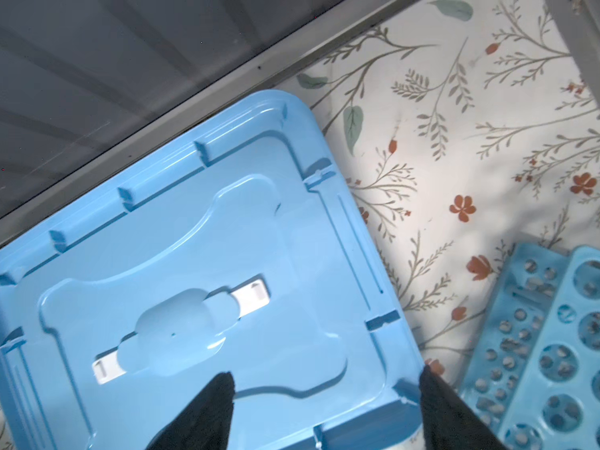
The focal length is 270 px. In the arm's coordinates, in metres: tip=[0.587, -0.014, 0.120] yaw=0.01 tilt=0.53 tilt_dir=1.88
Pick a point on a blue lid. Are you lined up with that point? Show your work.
Blue lid: pixel (211, 266)
Spot straight below the gripper: (347, 315)
Offset right in the picture: about -0.106 m
Offset up in the picture: about 0.031 m
Picture right, in the arm's axes = (cos(yaw), sin(yaw)) = (cos(0.01), sin(0.01)) = (1.000, 0.010)
Picture up, in the arm's axes = (-sin(yaw), cos(yaw)) = (-0.010, 1.000)
Move = offset right * picture right + offset up * picture up = -0.106 * (1.000, 0.010) + 0.031 * (-0.010, 1.000) = (-0.106, 0.030) m
Goal = tip + move = (0.587, -0.014) + (-0.106, 0.030) = (0.481, 0.016) m
Distance to move = sqrt((-0.106)^2 + 0.030^2) = 0.110 m
Lined up (within 0.02 m)? 0.110 >= 0.02, so no
